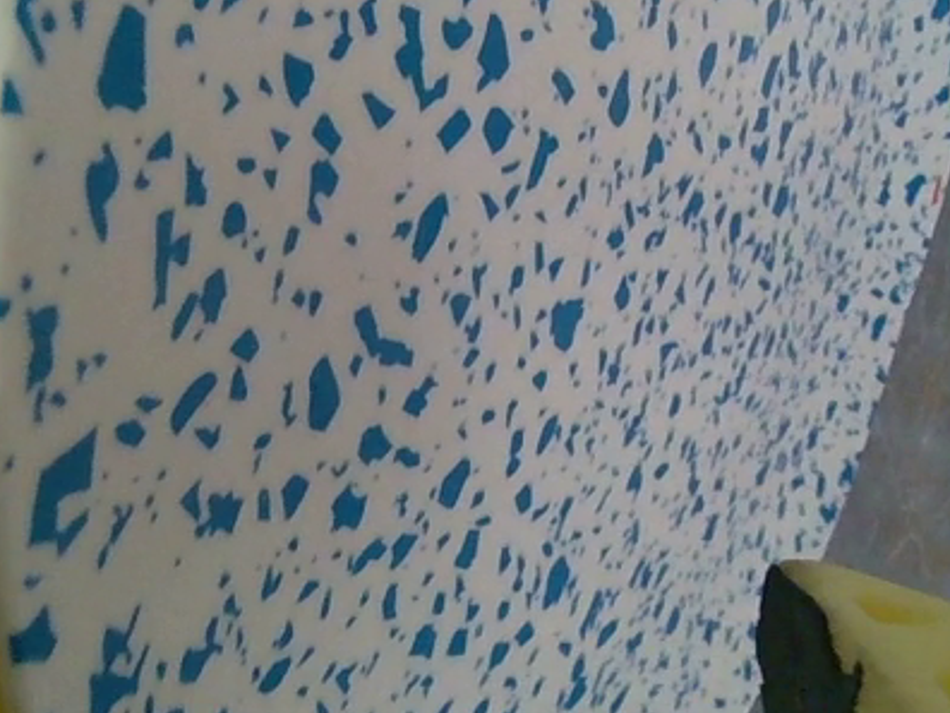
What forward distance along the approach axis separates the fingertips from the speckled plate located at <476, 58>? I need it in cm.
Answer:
3.1 centimeters
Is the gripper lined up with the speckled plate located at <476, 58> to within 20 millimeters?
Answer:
No
